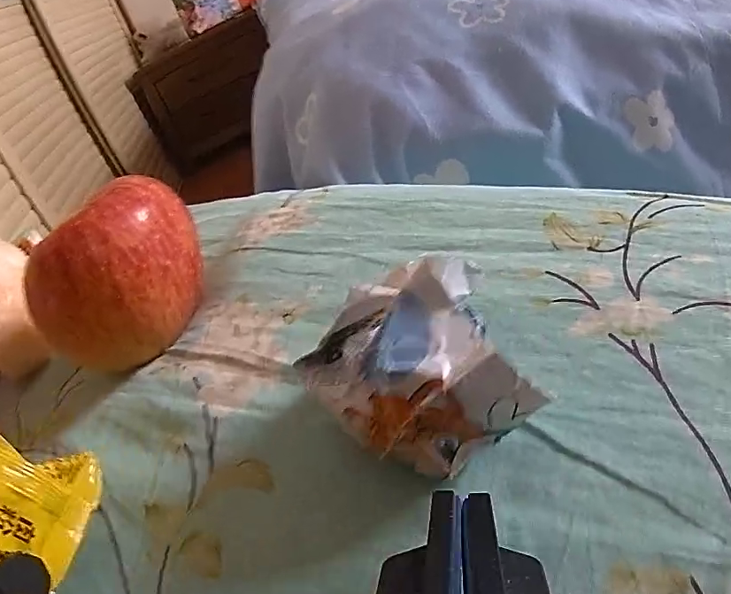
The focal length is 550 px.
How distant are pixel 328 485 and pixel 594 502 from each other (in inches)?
3.03

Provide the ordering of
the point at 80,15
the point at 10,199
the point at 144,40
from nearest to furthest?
1. the point at 10,199
2. the point at 80,15
3. the point at 144,40

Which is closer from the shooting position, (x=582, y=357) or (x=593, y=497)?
(x=593, y=497)

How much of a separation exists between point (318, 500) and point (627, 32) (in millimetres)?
338

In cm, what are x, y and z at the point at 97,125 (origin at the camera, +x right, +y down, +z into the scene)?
(-84.1, -54.6, 149.3)

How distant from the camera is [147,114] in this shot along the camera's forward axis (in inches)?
75.57

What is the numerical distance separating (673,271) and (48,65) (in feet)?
5.535

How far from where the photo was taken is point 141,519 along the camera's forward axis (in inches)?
6.90

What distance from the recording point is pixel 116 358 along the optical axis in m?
0.232

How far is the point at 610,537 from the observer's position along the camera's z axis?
0.110 metres

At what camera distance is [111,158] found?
155.9 cm

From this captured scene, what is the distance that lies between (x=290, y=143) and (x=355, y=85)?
75 millimetres

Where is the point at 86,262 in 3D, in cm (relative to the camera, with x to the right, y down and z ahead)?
(-11.6, -1.7, 20.5)

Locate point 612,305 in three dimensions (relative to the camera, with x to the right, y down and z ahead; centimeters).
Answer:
(7.9, 0.2, 16.3)

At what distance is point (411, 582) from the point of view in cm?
8.7

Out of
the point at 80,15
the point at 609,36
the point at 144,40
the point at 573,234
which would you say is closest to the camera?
the point at 573,234

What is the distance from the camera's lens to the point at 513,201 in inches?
8.93

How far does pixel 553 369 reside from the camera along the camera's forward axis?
15.4cm

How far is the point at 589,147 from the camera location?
308 millimetres

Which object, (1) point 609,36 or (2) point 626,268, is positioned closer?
(2) point 626,268

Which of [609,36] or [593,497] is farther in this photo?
[609,36]

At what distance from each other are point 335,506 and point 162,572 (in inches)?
2.63

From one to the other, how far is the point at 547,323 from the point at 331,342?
7.1 centimetres
